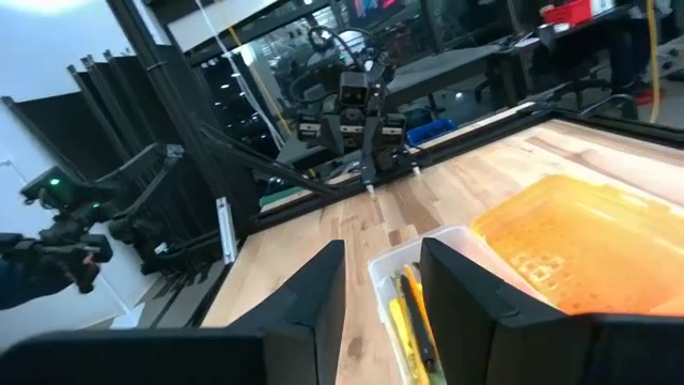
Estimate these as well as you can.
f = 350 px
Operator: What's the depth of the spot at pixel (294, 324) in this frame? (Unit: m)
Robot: 0.057 m
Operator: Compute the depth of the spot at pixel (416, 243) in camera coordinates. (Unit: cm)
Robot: 44.7 cm
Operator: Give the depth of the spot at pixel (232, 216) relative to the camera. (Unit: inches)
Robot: 31.4 in
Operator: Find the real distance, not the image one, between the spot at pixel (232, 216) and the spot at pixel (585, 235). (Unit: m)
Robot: 0.678 m
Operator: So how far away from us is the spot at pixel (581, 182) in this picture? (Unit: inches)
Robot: 15.6 in
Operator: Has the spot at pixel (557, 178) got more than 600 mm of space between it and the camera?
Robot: no
